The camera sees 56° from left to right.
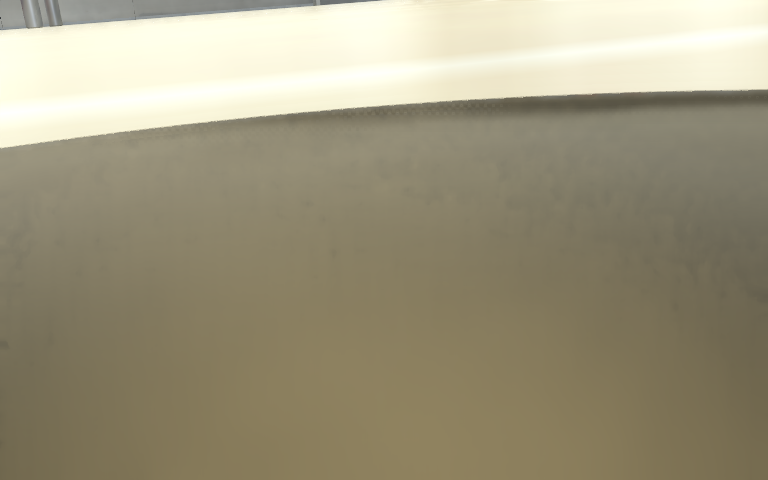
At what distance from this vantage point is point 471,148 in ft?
0.849

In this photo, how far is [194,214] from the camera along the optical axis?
0.201 metres

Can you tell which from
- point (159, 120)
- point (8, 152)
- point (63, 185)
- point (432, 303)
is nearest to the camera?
point (159, 120)

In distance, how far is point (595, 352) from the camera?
4.29 inches

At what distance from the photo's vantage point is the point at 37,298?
14.8cm

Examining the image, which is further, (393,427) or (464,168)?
(464,168)

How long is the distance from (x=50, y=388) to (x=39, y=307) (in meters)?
0.038

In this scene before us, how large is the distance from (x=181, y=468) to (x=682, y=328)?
7.8 cm

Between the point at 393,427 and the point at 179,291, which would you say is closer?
the point at 393,427

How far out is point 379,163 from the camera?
246 mm

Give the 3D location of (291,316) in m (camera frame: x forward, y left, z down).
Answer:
(0.130, 0.017, 0.014)

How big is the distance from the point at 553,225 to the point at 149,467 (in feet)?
0.358

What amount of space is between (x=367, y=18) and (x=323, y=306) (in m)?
0.051

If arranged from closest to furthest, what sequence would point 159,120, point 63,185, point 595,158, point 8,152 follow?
point 159,120
point 595,158
point 63,185
point 8,152

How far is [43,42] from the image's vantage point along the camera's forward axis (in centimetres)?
12.8

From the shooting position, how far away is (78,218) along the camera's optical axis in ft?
0.678

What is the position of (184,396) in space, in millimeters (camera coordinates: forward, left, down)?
(106, 29, 23)

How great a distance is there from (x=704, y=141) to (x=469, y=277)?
141 mm

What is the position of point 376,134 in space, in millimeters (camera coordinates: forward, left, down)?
(300, 3, -44)

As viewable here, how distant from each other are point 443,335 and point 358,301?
0.022 meters

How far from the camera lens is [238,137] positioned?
1.045 feet

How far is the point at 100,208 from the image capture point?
216 millimetres

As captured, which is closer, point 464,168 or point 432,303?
point 432,303
